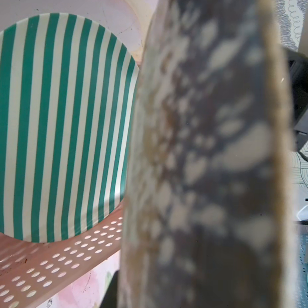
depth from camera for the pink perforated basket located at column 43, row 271 225 millimetres
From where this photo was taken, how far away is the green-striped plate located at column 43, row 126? 232 millimetres
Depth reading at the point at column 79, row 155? 276 millimetres
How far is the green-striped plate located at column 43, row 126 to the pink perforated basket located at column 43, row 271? 141 millimetres
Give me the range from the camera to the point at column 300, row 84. 207 millimetres
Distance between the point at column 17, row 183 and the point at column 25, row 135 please 47 millimetres
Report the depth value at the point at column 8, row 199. 220 millimetres
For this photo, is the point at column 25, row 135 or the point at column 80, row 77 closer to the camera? the point at column 25, row 135
